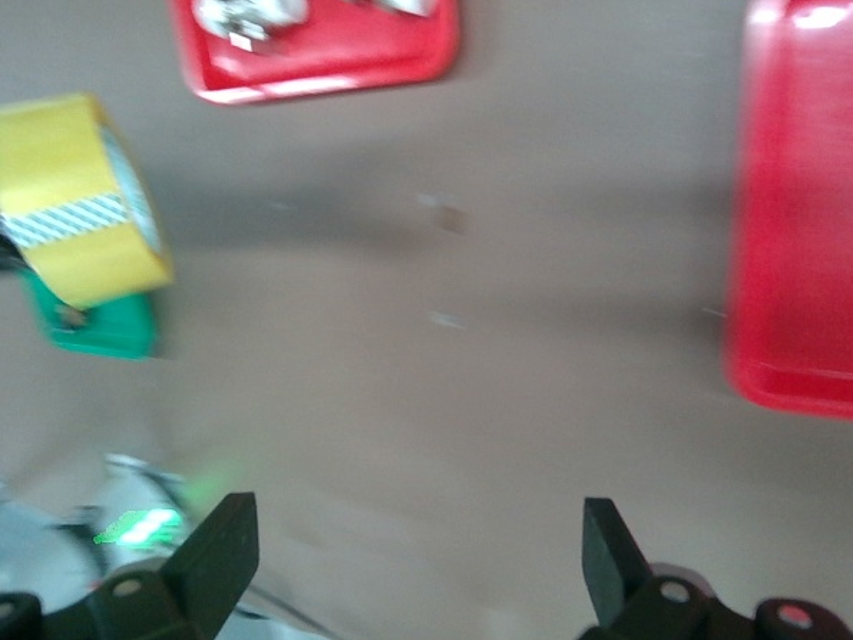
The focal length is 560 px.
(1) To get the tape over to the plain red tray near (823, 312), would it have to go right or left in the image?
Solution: Right
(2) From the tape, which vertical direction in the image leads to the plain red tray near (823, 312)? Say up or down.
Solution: Down
